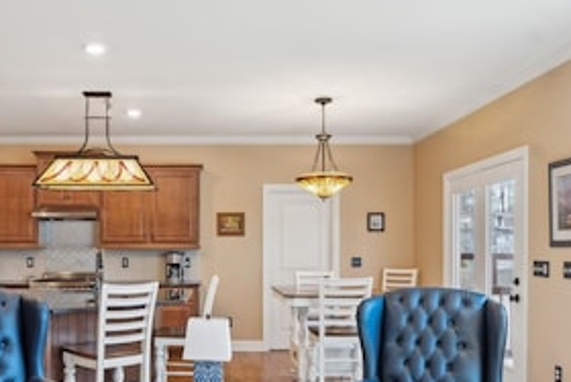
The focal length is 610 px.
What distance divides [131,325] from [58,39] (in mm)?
2011

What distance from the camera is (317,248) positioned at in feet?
25.1

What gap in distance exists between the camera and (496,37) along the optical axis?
4.49 m

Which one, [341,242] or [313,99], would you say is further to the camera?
[341,242]

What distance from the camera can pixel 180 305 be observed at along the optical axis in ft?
22.1

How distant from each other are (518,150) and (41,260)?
5360 millimetres

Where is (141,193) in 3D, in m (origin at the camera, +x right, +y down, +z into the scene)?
(-1.72, 0.04, 7.12)

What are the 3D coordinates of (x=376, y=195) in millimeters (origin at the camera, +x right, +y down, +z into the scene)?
(1081, 83, 7787)

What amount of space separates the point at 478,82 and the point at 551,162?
108 centimetres

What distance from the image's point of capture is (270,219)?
7.58m

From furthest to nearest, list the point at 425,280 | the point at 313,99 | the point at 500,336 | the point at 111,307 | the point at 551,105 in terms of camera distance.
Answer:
1. the point at 425,280
2. the point at 313,99
3. the point at 551,105
4. the point at 111,307
5. the point at 500,336

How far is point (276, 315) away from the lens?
7.45m

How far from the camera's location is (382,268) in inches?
305

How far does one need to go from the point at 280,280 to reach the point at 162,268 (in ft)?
4.84

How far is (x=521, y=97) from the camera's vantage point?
17.5 ft

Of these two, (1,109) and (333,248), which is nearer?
(1,109)

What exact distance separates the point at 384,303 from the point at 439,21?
1.93 metres

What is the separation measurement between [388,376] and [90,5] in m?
2.68

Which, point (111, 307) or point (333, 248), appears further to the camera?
point (333, 248)

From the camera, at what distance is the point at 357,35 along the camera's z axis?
170 inches

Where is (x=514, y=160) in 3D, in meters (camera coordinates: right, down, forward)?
(1.85, -0.22, 5.37)

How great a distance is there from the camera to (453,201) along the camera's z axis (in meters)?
6.71

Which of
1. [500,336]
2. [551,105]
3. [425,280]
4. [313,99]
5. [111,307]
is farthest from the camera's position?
[425,280]
